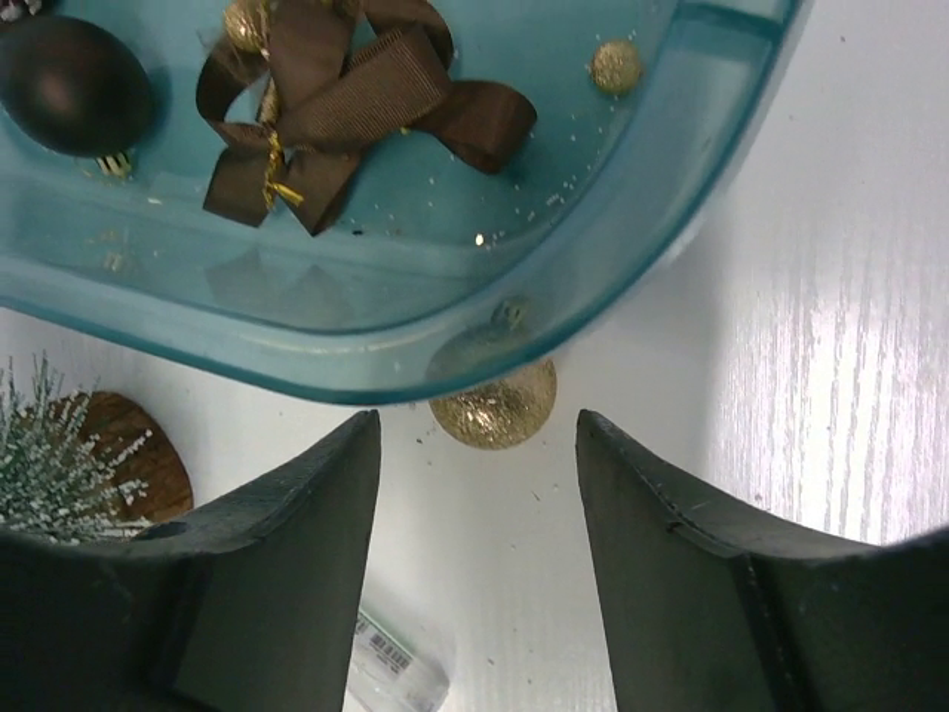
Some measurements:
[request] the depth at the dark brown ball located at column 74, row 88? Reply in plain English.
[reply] Seen from the camera, the dark brown ball located at column 74, row 88 lies at a depth of 19.3 centimetres.
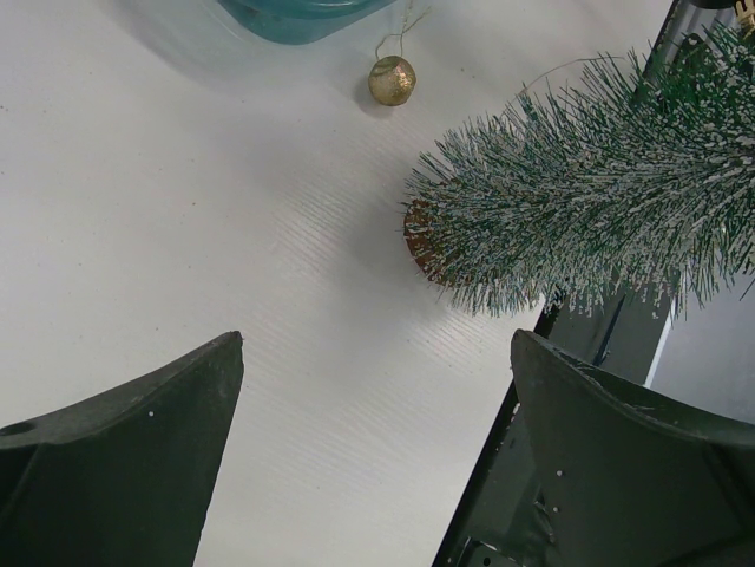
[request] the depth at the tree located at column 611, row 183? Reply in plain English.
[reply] Seen from the camera, the tree located at column 611, row 183 lies at a depth of 20.0 centimetres.
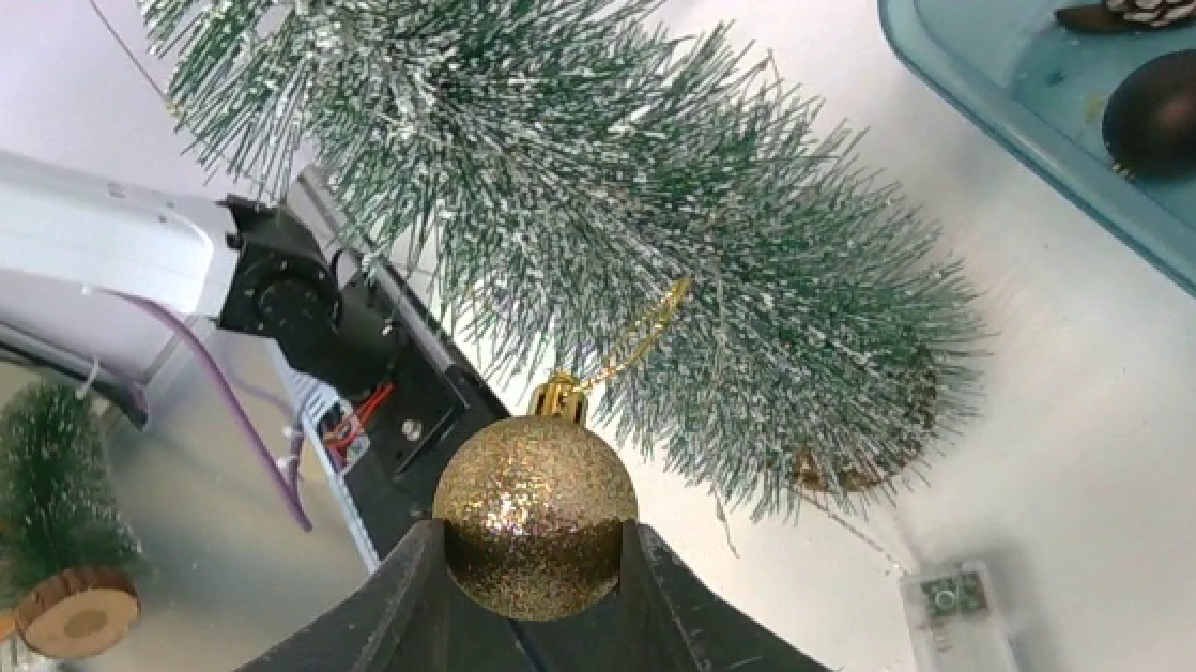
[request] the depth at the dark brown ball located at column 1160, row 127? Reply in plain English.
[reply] Seen from the camera, the dark brown ball located at column 1160, row 127 lies at a depth of 30.8 centimetres.
